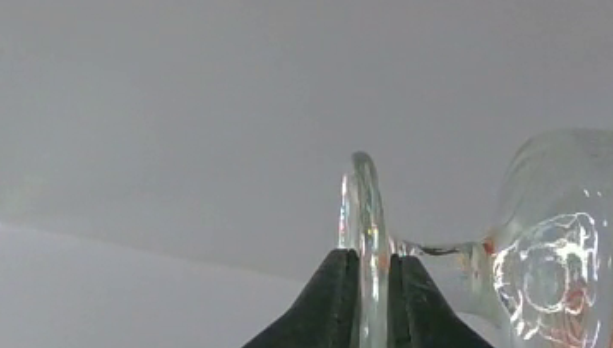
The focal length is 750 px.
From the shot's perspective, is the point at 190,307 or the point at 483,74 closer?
the point at 483,74

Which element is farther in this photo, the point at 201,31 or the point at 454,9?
the point at 201,31

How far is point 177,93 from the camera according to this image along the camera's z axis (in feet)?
2.60

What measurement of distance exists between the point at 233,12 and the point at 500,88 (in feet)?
0.86

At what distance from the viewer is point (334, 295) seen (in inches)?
4.54

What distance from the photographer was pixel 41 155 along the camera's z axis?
3.010 ft

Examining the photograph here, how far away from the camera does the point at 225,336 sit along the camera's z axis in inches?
40.01

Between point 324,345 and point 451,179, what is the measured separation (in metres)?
0.76

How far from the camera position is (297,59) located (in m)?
0.72

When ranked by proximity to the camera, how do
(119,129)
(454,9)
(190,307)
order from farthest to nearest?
(190,307), (119,129), (454,9)

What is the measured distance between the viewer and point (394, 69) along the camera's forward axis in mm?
715

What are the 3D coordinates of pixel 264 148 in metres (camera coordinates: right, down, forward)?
(-0.044, -0.029, 0.844)

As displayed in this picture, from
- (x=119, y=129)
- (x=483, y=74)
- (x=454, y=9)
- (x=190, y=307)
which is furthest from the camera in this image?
(x=190, y=307)

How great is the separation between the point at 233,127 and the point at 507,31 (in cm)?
32.0

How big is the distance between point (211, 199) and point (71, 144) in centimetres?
17.6

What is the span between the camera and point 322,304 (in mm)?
111

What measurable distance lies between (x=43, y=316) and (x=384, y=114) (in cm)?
53.6

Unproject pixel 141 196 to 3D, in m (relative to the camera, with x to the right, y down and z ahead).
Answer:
(-0.203, 0.028, 0.959)

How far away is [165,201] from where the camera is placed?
96.1 cm

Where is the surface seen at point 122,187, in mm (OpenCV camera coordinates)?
(-224, 17, 950)

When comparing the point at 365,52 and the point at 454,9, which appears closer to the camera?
the point at 454,9

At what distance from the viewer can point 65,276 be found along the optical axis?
1031 millimetres

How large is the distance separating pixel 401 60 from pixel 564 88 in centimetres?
16.0
